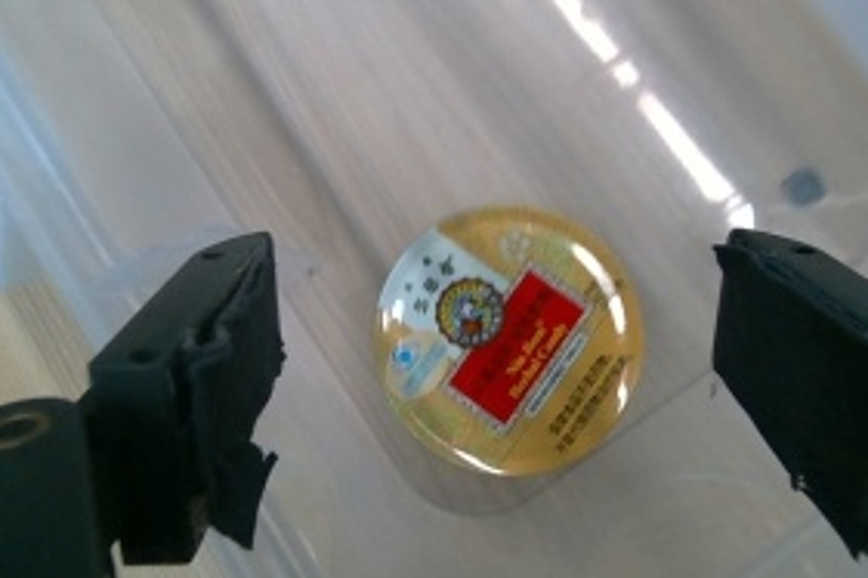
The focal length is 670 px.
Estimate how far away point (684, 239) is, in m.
0.20
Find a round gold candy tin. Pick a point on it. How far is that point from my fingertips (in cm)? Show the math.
Where the fingertips would meet: at (493, 261), depth ≈ 11.2 cm
Round gold candy tin: at (508, 329), depth ≈ 17.2 cm
Ahead = object depth - fingertip depth = 17.2 - 11.2 = 6.0 cm
Right of the fingertips ≈ 0.8 cm
Down from the fingertips ≈ 2.1 cm
Straight-line distance = √(ahead² + right² + down²) = √(6.0² + 0.8² + 2.1²) = 6.4 cm
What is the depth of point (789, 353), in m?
0.08
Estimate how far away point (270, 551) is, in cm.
19.2
